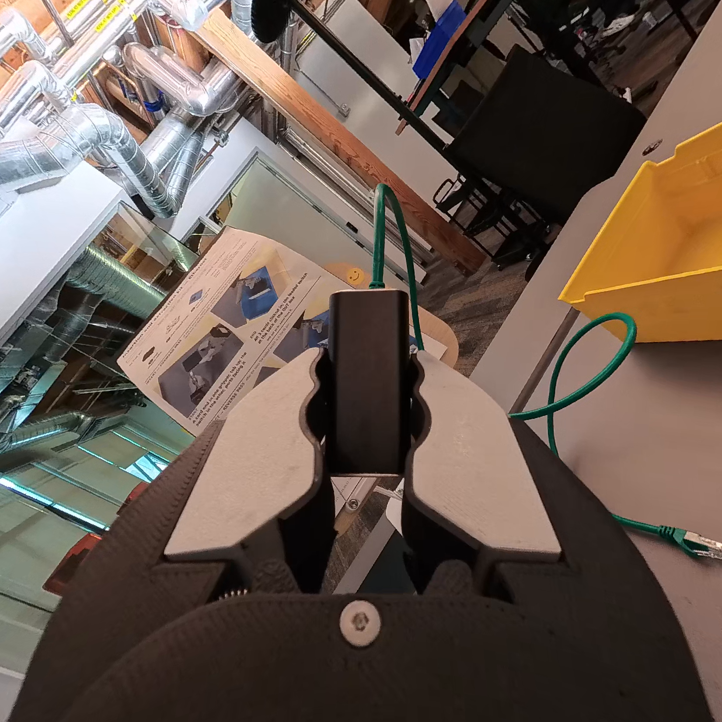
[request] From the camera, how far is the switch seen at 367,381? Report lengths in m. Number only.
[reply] 0.114
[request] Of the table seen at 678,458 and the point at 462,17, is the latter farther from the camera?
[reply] yes
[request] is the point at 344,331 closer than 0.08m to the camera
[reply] no
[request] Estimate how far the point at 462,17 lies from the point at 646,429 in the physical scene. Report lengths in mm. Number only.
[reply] 2472
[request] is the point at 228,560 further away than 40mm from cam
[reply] yes
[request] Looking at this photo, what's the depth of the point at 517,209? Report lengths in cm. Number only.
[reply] 285.4
